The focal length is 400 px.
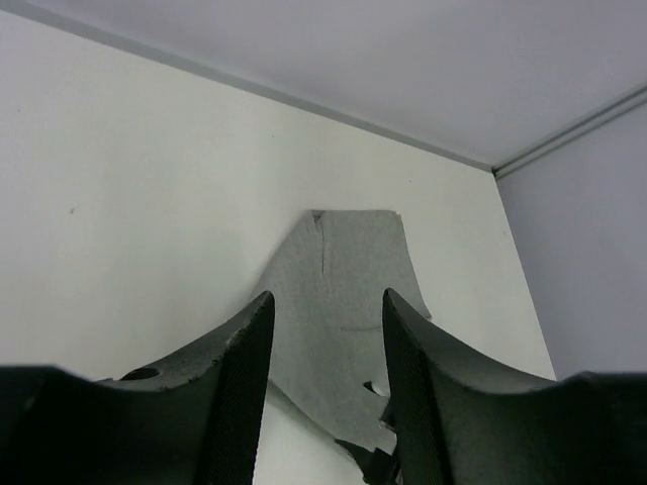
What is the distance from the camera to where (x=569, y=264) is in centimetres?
79.1

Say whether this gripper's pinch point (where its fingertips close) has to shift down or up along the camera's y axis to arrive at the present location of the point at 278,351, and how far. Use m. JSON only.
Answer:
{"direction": "down", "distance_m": 0.094}

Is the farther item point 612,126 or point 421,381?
point 612,126

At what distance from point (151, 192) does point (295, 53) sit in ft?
0.837

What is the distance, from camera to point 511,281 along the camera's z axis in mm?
755

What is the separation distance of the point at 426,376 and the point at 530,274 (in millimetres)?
878

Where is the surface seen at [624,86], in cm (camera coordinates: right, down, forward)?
(51.4, -27.6, 68.3)

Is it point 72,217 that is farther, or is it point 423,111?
point 423,111

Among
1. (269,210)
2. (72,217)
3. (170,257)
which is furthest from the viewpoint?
(269,210)

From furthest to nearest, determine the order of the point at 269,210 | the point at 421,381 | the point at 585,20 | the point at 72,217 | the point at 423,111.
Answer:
the point at 423,111, the point at 585,20, the point at 269,210, the point at 72,217, the point at 421,381

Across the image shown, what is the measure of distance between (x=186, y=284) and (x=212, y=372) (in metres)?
0.338

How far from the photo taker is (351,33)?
0.485 m

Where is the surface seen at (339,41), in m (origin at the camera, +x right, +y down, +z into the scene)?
(0.012, -0.254, 0.494)

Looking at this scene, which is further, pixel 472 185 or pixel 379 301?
pixel 472 185

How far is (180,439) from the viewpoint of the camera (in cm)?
5.9

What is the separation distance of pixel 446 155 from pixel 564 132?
0.250m

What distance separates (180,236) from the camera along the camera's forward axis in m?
0.404

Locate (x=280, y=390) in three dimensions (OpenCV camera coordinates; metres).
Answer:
(-0.050, 0.151, 0.408)

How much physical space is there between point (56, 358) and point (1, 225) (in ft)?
0.383

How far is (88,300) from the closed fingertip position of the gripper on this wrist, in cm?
27.8

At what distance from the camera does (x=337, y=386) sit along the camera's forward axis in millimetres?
446

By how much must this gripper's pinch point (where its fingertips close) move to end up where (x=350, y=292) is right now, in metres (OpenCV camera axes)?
(0.029, 0.043, 0.359)

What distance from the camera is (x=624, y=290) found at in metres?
0.714

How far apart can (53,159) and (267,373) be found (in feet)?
1.130

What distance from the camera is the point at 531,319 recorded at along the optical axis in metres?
0.754

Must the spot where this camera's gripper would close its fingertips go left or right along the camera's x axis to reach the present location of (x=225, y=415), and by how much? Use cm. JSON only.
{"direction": "left", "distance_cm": 2.0}

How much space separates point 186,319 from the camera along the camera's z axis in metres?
0.379
